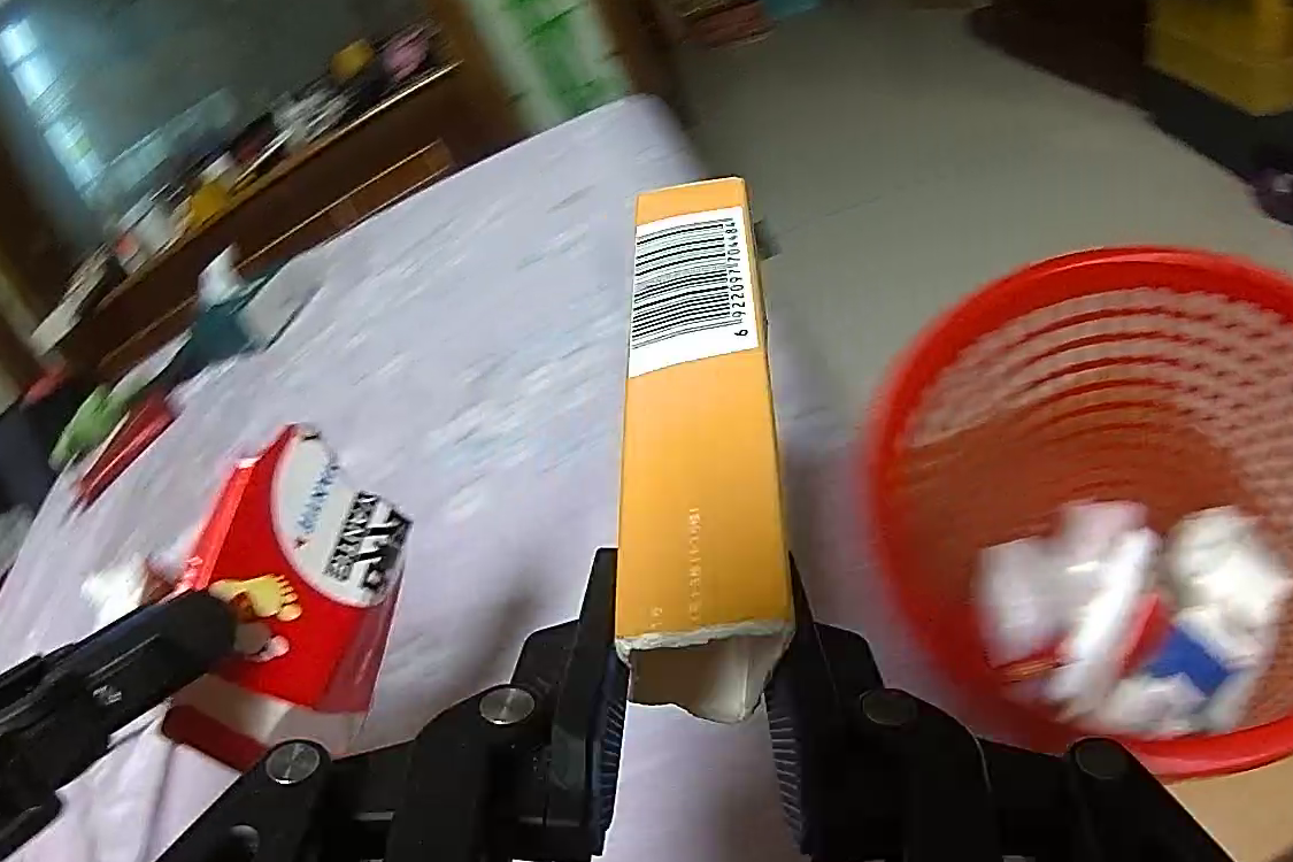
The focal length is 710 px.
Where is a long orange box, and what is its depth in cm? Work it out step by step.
Location: (700, 423)
Edges: (621, 446), (778, 451)
Apparent size = sqrt((778 - 621)**2 + (451 - 446)**2) = 157 px
Actual size ~ 2.3 cm
Depth = focal length * actual size / apparent size = 710 * 2.3 / 157 = 10.4 cm
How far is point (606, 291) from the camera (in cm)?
43.6
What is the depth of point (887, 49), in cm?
286.7
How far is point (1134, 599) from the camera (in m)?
0.22
